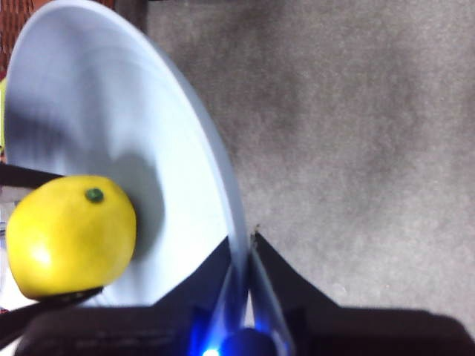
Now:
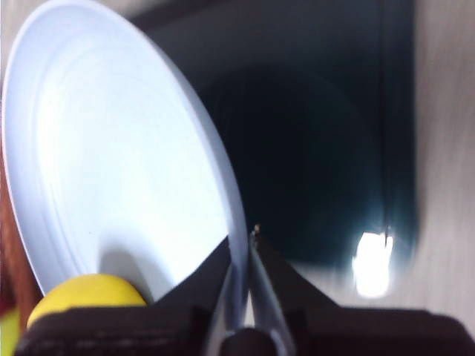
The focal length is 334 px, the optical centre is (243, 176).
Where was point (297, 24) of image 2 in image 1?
out of view
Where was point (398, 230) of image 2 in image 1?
out of view
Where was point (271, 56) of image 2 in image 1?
out of view
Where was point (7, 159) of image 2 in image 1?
out of view
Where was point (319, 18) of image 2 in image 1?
out of view
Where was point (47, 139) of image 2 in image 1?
out of view
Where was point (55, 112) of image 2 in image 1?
out of view
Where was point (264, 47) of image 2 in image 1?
out of view
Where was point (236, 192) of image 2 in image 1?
moved
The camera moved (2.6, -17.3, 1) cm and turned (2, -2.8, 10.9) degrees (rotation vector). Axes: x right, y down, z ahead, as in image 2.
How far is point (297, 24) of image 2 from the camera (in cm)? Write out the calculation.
Match in image 1: out of view, so can't triangulate
Depth ≈ 17.0 cm
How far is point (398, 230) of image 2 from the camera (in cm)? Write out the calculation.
Match in image 1: out of view, so can't triangulate
Depth ≈ 15.7 cm
